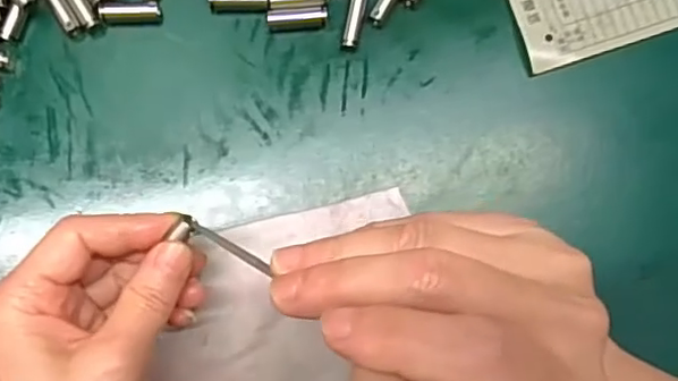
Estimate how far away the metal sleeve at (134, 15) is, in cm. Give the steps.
Edges: (98, 14), (162, 12)
True size: about 2.7 cm
Size in the image = sqrt((162 - 98)^2 + (14 - 12)^2) = 64 px
Focal length: about 670 px
Depth = focal length * true size / size in the image = 670 * 2.7 / 64 = 28.3 cm
